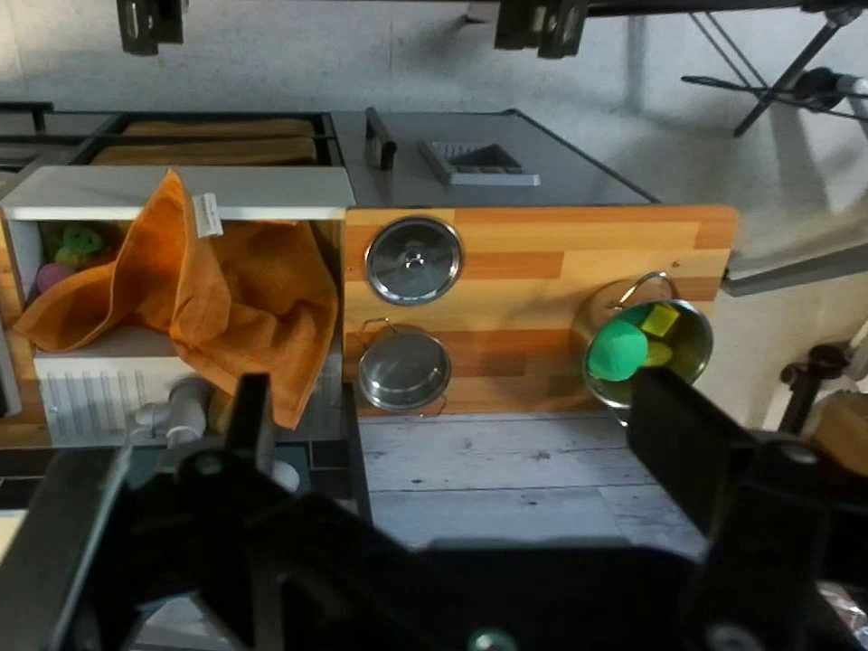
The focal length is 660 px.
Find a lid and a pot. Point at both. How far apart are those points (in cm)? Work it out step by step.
Lid: pixel (413, 256), depth: about 65.2 cm
Pot: pixel (405, 363), depth: about 70.8 cm
Difference in the image plane: about 10.8 cm
Depth difference = 70.8 - 65.2 = 5.6 cm
Total distance = sqrt(difference in the image plane^2 + depth difference^2) = sqrt(10.8^2 + 5.6^2) = 12.2 cm
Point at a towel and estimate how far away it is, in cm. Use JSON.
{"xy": [232, 290], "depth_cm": 71.5}
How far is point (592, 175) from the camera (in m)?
0.795
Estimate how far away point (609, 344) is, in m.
0.643
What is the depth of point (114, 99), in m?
1.106
